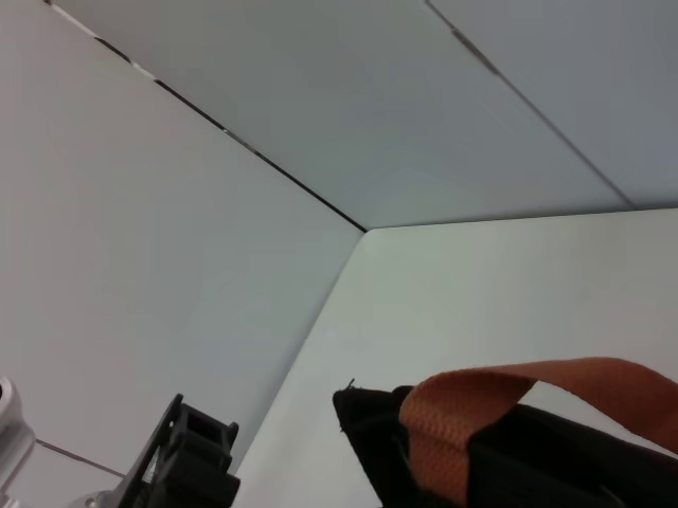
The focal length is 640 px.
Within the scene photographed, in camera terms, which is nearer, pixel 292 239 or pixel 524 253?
pixel 524 253

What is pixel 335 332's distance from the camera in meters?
0.78

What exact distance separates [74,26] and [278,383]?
47.4cm

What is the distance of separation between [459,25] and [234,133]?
39.9cm

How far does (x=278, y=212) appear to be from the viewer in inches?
31.93

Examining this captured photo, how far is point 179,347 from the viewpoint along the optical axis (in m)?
0.76

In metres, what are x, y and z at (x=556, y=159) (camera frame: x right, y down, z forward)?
(0.168, -0.077, 0.515)

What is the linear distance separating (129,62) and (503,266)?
1.521 feet

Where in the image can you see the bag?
(530,466)

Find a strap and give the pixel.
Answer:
(507, 396)

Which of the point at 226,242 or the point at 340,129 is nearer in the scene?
the point at 340,129

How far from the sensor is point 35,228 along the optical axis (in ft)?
2.25

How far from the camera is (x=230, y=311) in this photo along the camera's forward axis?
2.585ft

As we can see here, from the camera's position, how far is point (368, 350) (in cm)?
70.3

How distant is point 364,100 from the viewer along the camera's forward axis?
565mm

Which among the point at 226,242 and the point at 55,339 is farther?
the point at 226,242

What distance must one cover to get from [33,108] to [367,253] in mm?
412

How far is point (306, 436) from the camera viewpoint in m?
0.71

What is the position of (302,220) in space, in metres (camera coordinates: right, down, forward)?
(-0.057, -0.045, 0.827)
